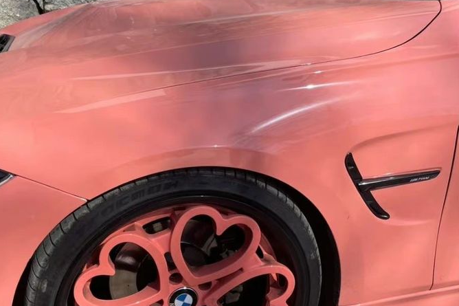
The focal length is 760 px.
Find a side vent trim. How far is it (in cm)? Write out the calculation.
Pixel: (382, 183)
Edges: (354, 185), (435, 178)
Apparent size = √((435 − 354)² + (185 − 178)²) = 81 px
Physical size ≈ 18.1 cm
Depth = focal length × physical size / apparent size = 760 × 18.1 / 81 = 169.8 cm
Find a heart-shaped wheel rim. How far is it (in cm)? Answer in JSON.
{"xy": [180, 302], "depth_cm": 171.0}
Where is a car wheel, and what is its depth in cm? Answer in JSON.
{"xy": [172, 294], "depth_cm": 169.5}
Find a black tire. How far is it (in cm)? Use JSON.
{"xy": [128, 208], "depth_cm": 156.5}
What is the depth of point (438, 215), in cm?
176.3
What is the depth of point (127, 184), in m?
1.550
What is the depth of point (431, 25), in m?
1.747
